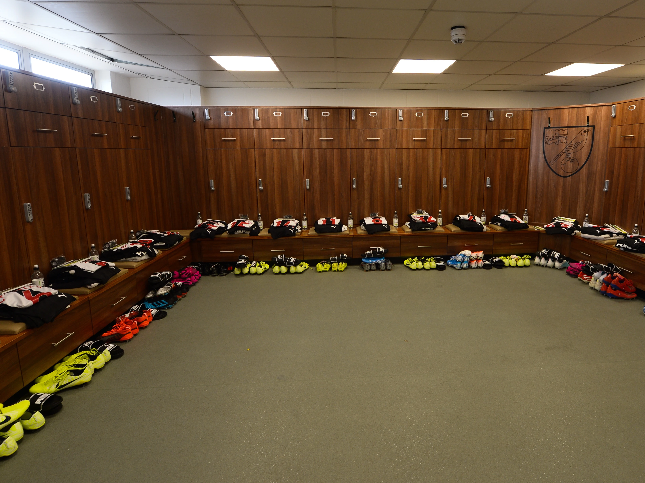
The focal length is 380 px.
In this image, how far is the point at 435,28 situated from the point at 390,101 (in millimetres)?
3277

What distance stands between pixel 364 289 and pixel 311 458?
2.84 m

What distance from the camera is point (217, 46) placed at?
4038mm

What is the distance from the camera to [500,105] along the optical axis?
660cm

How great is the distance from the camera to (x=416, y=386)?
263 cm

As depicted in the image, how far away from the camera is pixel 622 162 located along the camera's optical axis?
4877 mm

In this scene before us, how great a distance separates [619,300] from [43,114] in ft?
19.7

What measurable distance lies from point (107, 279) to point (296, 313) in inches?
69.7

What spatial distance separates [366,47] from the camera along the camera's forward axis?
395 cm

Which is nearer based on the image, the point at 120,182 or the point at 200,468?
the point at 200,468

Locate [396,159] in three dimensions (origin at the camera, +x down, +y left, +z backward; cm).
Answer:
(-134, -123, -615)

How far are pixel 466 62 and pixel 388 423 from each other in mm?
4158

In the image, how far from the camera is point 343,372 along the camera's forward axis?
2.88 metres

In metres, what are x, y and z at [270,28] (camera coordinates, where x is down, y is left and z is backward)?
(-1.89, 0.45, -3.45)

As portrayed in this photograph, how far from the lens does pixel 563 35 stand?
3.41 m

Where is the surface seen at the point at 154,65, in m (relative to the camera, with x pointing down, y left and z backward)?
(-2.24, 2.11, -5.07)

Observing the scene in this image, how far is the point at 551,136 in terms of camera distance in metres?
5.79

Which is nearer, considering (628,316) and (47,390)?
(47,390)

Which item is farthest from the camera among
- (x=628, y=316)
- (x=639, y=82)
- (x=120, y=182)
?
(x=639, y=82)

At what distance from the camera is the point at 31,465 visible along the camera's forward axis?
7.06ft

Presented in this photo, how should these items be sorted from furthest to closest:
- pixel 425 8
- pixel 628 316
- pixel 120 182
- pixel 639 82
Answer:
pixel 639 82 → pixel 120 182 → pixel 628 316 → pixel 425 8

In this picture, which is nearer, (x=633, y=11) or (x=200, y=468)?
(x=200, y=468)

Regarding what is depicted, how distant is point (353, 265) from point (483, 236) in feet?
6.85
